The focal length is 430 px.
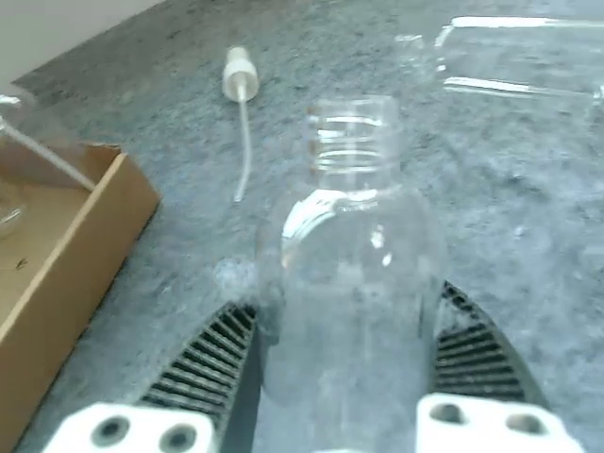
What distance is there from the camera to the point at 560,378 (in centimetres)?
15.8

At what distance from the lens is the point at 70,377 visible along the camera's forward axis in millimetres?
204

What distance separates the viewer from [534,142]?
21.7cm

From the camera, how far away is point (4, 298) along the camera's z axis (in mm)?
239

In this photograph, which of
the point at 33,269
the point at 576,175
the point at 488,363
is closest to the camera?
the point at 488,363

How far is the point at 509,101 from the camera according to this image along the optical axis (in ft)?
0.77

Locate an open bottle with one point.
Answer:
(349, 237)

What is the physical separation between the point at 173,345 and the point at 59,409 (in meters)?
0.06

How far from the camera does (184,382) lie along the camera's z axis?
93 mm

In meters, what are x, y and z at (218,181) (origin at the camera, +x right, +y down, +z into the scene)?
(-0.050, -0.026, 0.253)

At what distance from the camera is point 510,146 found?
21.9 cm

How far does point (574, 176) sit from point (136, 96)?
289mm

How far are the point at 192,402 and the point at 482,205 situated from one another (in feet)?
0.55

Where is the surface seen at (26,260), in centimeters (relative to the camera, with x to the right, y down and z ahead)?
(-16.2, 2.0, 25.1)

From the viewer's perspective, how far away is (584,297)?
0.17 metres

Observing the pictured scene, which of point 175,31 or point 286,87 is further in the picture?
point 175,31

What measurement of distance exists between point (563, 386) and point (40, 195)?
1.000 ft

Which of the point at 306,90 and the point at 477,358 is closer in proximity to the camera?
the point at 477,358
